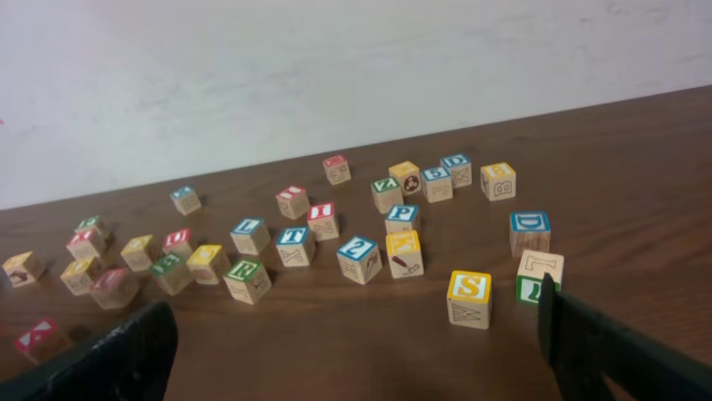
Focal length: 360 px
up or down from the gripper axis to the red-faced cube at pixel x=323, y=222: Down
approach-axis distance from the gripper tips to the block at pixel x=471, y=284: 15.4cm
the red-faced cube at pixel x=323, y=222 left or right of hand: Left
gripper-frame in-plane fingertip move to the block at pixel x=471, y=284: Right 9.0cm; down 10.4cm
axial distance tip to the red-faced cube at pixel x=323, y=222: 28.4cm
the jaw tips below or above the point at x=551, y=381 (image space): Above
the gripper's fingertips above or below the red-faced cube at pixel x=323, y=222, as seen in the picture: Below
